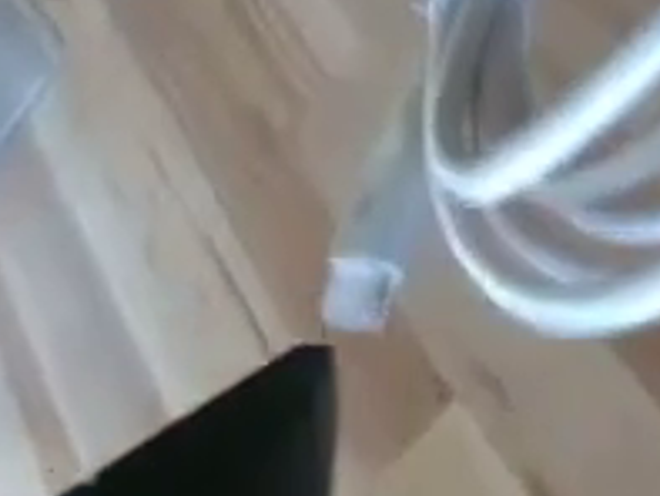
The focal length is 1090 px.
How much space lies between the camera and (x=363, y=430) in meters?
0.33

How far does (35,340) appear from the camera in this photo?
1.478ft

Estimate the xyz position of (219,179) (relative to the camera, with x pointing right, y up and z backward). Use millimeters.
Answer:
(-39, 25, -405)

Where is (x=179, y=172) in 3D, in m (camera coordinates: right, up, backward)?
(-0.055, 0.028, -0.420)

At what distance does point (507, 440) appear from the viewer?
0.986 ft

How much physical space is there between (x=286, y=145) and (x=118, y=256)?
0.283ft

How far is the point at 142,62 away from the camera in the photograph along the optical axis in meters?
0.45

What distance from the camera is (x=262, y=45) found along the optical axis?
40.9 cm

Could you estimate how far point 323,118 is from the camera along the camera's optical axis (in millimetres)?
379

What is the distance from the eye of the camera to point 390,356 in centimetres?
33.4

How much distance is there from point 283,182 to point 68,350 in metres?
0.12

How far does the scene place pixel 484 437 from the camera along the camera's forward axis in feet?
1.00

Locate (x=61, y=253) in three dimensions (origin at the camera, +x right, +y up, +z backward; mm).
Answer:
(-105, -2, -454)

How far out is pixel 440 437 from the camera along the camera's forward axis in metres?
0.32

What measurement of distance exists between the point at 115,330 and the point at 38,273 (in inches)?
2.32
